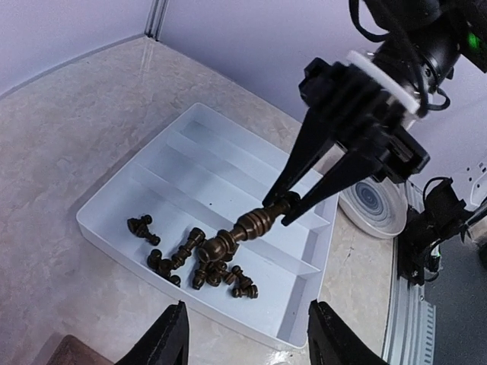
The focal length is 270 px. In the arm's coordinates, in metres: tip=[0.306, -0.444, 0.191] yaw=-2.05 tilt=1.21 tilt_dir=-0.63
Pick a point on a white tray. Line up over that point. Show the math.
White tray: at (207, 170)
Spot straight below the gripper: (180, 352)
Offset right in the image ≈ 0.011 m
Offset up in the image ≈ 0.237 m
Image right, in the arm's axes = (cos(yaw), sin(yaw)) = (cos(-2.05), sin(-2.05)) = (-0.461, -0.887)
Image up, in the arm's axes = (-sin(yaw), cos(yaw)) = (0.887, -0.461)
Move = offset right * image right + offset up * image up = 0.011 * (-0.461, -0.887) + 0.237 * (0.887, -0.461) = (0.205, -0.119) m
Goal = tip + move = (0.306, -0.444) + (0.205, -0.119) = (0.511, -0.563) m
Distance to move = sqrt(0.205^2 + (-0.119)^2) = 0.237 m
Lined up to begin with (within 0.02 m)? 0.237 >= 0.02, so no
